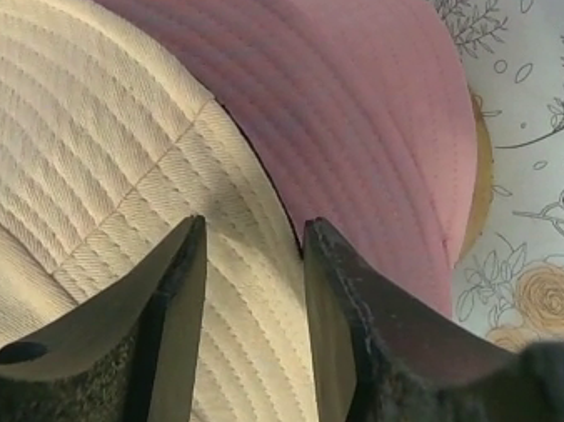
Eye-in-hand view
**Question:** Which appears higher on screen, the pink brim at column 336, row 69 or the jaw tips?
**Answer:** the pink brim at column 336, row 69

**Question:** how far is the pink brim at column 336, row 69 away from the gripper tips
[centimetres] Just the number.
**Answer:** 4.9

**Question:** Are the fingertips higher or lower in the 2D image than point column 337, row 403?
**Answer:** higher

